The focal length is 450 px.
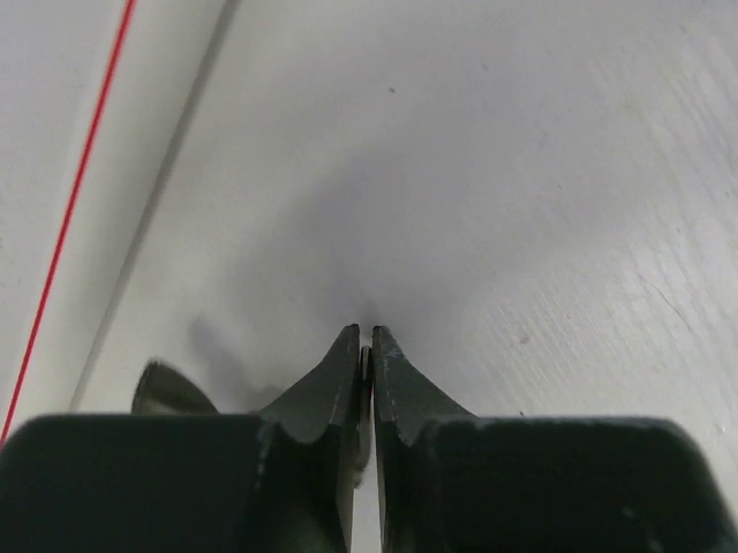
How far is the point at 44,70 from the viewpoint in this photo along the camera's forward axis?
148 millimetres

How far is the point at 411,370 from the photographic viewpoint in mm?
105

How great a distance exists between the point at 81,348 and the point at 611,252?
20.1 cm

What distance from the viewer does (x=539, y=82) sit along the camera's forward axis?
108mm

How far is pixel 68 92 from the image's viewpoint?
0.487 ft

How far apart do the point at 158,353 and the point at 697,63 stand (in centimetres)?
18.9

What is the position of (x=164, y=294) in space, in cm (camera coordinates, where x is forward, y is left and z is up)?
(16.6, 7.6, -0.4)

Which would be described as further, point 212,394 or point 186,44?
point 212,394

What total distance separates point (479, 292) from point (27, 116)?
0.165 meters

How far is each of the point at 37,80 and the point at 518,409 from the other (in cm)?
19.1

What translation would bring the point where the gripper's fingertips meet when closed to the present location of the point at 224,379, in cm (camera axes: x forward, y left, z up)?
(2.1, 5.4, -1.9)

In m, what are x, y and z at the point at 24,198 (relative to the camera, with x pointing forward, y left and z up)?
(0.170, 0.132, 0.032)

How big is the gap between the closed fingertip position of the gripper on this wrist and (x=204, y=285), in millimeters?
60

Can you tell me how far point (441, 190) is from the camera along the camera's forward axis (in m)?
0.124

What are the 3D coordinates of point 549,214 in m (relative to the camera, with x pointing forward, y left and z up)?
(0.118, -0.046, 0.018)

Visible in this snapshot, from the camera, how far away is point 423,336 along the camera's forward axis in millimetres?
140

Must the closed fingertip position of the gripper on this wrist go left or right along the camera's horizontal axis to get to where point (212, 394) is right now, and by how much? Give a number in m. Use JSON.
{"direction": "left", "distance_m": 0.060}

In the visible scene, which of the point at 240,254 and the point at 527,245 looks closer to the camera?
the point at 527,245

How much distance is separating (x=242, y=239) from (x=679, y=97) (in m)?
0.124

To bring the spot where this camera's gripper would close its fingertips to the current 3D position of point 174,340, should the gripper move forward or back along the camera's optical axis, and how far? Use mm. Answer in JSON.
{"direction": "forward", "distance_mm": 22}

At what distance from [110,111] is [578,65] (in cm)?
14.0

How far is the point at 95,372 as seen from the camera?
0.192 m

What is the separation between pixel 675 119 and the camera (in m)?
0.103

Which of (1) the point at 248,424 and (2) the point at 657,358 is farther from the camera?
(2) the point at 657,358

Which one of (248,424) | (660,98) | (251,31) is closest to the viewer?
(248,424)

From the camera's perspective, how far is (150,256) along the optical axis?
16.2 centimetres

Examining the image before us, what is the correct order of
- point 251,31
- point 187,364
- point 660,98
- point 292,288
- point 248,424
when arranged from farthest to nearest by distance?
1. point 187,364
2. point 292,288
3. point 251,31
4. point 660,98
5. point 248,424
